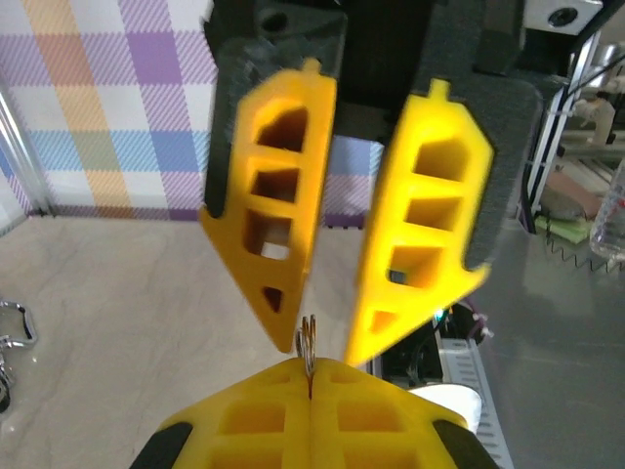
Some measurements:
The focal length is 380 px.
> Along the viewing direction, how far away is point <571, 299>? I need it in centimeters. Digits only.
55.6
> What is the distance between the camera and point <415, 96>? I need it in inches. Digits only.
3.1
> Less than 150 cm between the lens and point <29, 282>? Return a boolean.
true
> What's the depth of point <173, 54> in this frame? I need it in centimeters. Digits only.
68.7
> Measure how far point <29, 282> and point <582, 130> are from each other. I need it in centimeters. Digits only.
136.8
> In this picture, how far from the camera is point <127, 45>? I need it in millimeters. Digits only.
687
